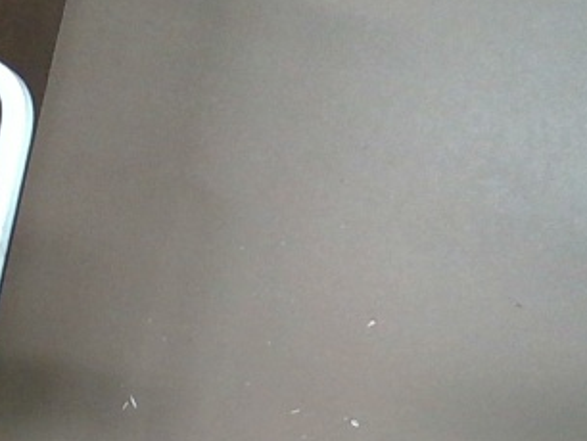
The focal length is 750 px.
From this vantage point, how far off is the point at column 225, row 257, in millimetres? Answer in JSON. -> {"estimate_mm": 387}
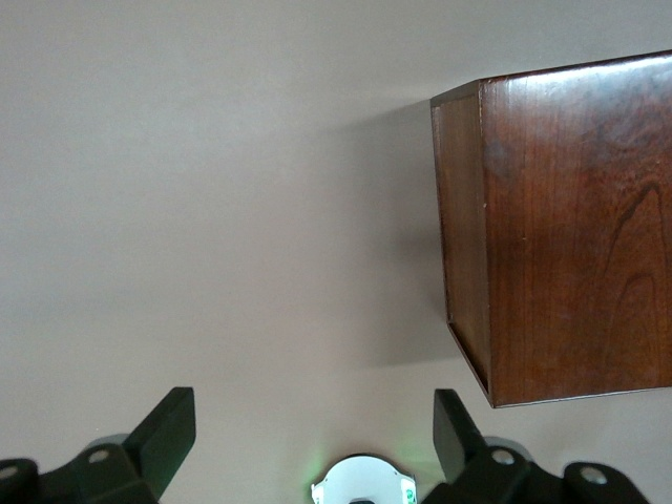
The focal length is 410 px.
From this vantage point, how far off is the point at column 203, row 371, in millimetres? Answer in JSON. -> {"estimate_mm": 688}
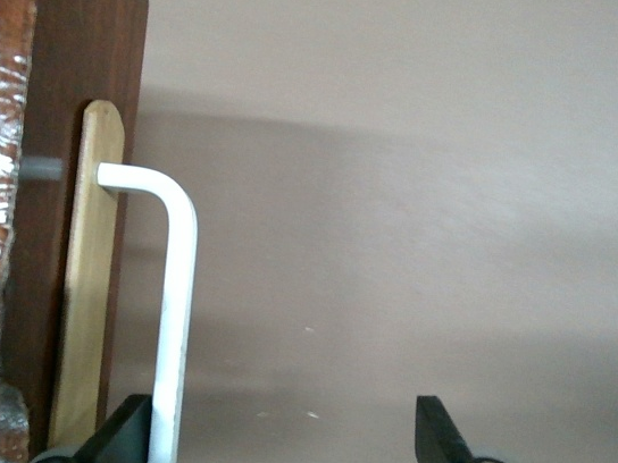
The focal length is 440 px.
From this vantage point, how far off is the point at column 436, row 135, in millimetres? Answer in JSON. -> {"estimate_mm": 294}
